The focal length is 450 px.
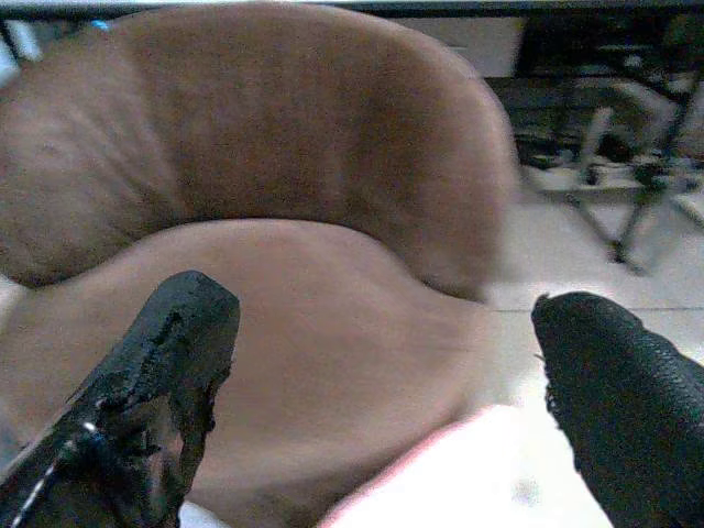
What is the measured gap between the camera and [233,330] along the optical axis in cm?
10.0

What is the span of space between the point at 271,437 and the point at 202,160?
1.695ft

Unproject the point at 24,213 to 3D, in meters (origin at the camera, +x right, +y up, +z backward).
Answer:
(-0.483, 0.066, -0.660)

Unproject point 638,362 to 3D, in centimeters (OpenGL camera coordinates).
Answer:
(4.7, -1.7, -7.2)

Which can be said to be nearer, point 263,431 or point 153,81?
point 263,431

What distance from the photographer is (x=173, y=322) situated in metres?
0.076

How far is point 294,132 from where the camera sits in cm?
78.7

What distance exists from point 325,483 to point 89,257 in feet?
1.779

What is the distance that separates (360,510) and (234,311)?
473 mm

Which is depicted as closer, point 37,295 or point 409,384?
point 409,384

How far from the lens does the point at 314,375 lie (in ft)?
1.823

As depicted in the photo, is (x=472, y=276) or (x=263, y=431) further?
(x=472, y=276)

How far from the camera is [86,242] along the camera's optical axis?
738mm

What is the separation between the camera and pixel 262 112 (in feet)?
2.566

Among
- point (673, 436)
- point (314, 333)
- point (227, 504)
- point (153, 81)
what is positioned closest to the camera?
point (673, 436)

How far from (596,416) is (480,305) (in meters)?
0.637

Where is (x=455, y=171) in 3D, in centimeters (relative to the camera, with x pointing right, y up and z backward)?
(14.7, 12.1, -61.7)

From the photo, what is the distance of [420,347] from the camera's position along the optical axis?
60.5 cm

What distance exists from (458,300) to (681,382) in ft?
2.088

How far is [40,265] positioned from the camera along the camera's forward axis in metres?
0.694

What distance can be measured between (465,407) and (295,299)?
27.9 centimetres

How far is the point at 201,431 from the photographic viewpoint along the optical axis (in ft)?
0.257

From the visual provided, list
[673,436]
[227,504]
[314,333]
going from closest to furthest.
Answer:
[673,436] < [227,504] < [314,333]
